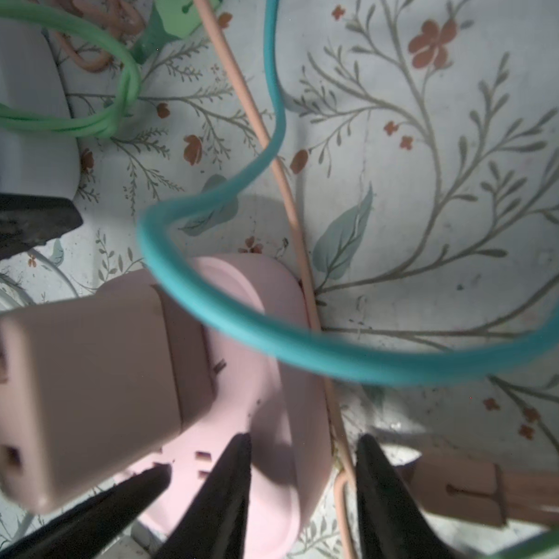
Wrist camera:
Q1. to get to the teal plug located at column 175, row 20, which way does the gripper go and how far on each axis
A1. Using the gripper's own axes, the move from the fingertips to the teal plug located at column 175, row 20 is 4.6 cm left, 11.4 cm up and 8.4 cm forward.

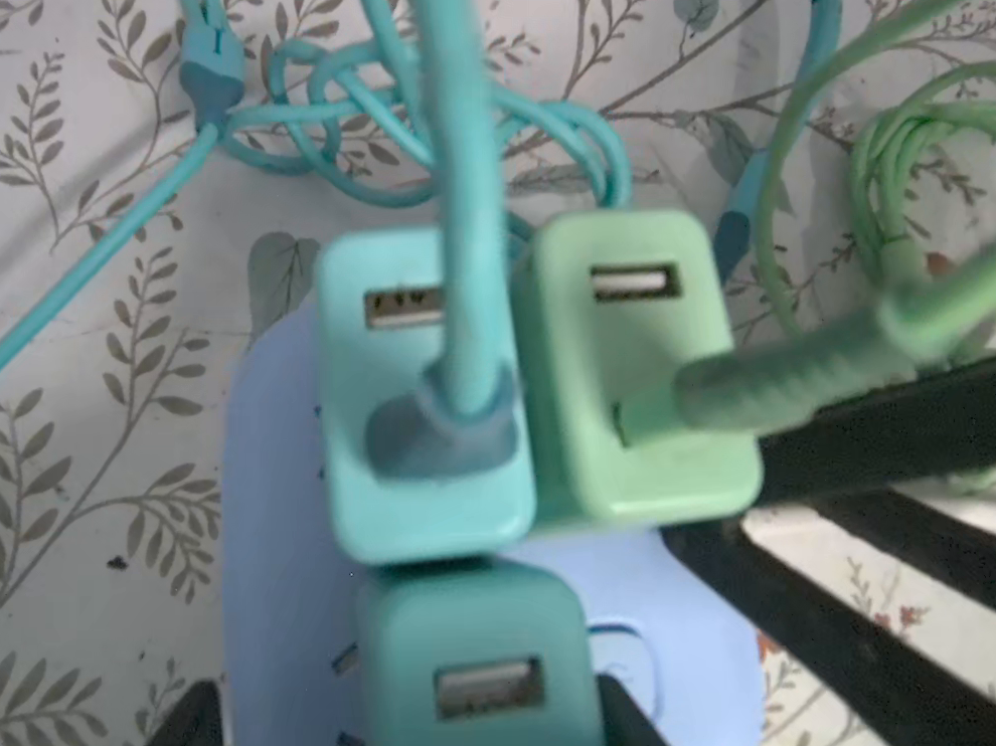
Q2. to get to the teal plug located at column 430, row 500, which way does the gripper go and how far on each axis
A2. Using the gripper's own axes, the move from the fingertips to the teal plug located at column 430, row 500 is 0.4 cm right, 3.5 cm up and 0.1 cm forward.

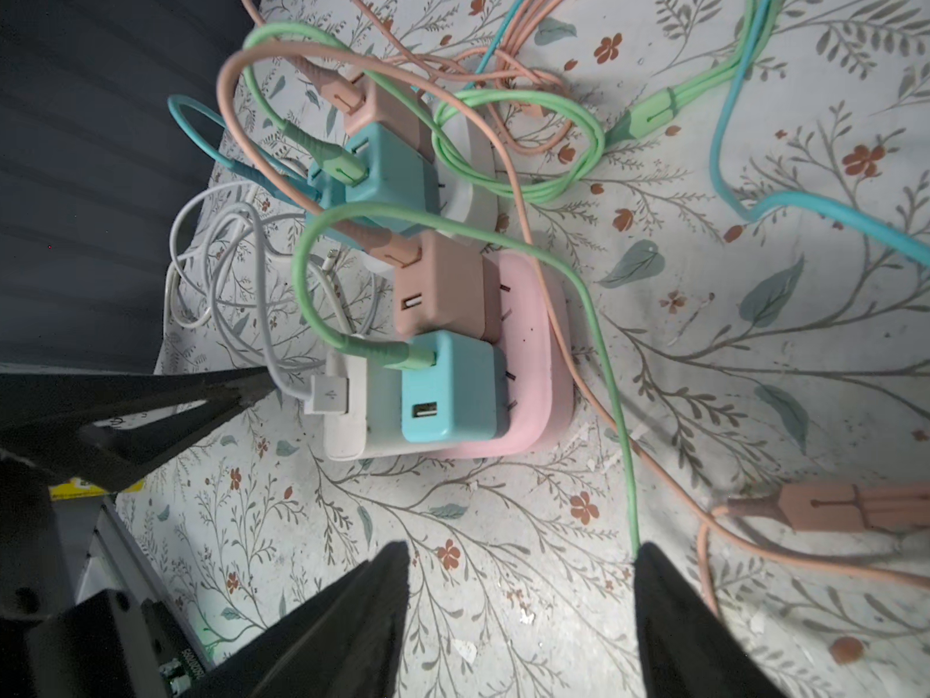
Q3. to get to the teal cube-shaped plastic plug located at column 454, row 394, which way does the gripper go and how far on each axis
A3. Using the gripper's own axes, the move from the fingertips to the teal cube-shaped plastic plug located at column 454, row 394 is 2.4 cm left, 0.3 cm up and 6.3 cm forward.

